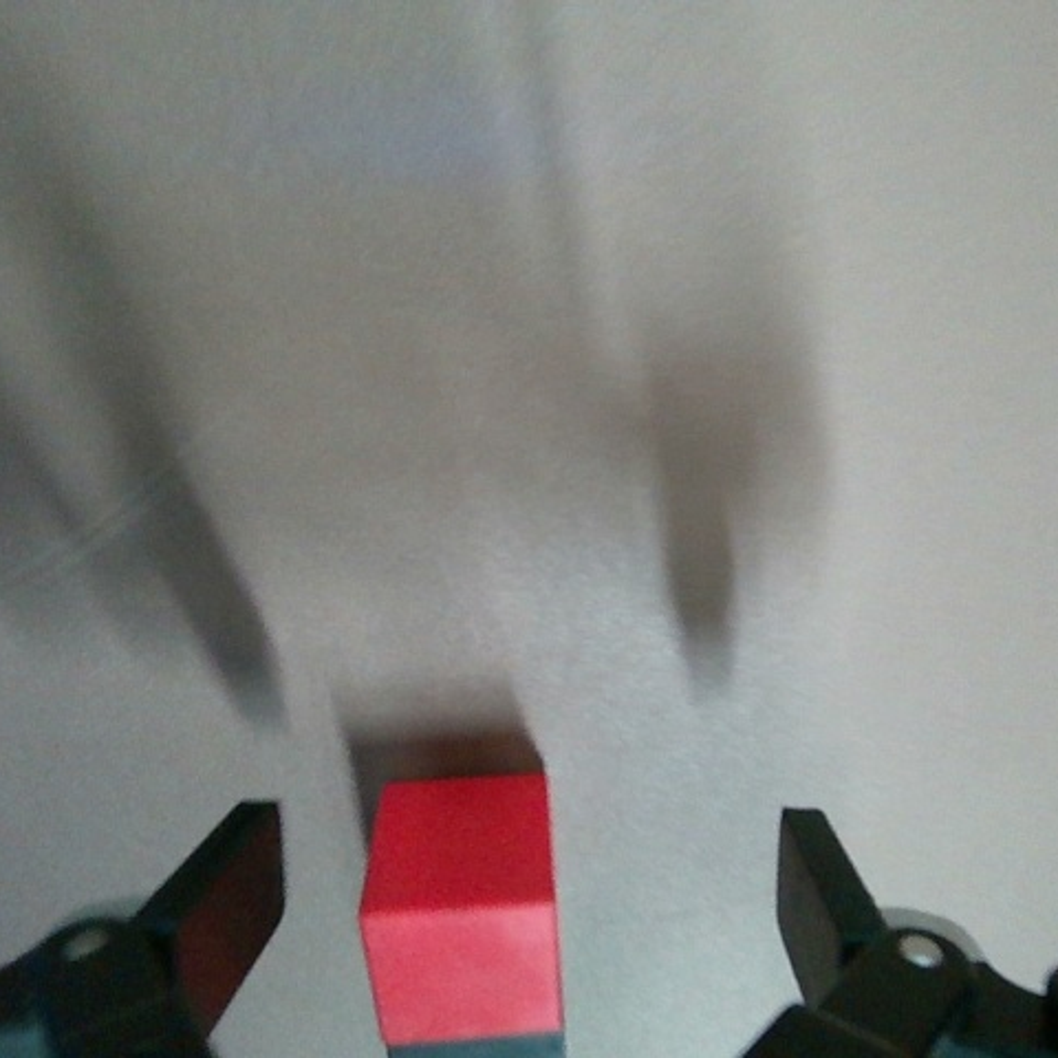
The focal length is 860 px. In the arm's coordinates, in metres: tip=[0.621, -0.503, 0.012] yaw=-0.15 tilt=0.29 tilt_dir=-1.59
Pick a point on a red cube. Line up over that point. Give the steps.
Red cube: at (459, 931)
Spot straight below the gripper: (532, 861)
Error right in the picture ≈ -0.012 m
Error up in the picture ≈ 0.004 m
Picture right, in the arm's axes = (cos(yaw), sin(yaw)) = (cos(-0.15), sin(-0.15)) = (0.989, -0.149)
Picture up, in the arm's axes = (-sin(yaw), cos(yaw)) = (0.149, 0.989)
Move = error right × picture right + error up × picture up = -0.012 × (0.989, -0.149) + 0.004 × (0.149, 0.989) = (-0.011, 0.006) m
Target = tip + move = (0.621, -0.503) + (-0.011, 0.006) = (0.610, -0.497) m
Length of the move = √((-0.011)² + 0.006²) = 0.013 m
Lined up before moving (within 0.02 m)? 0.013 < 0.02, so yes
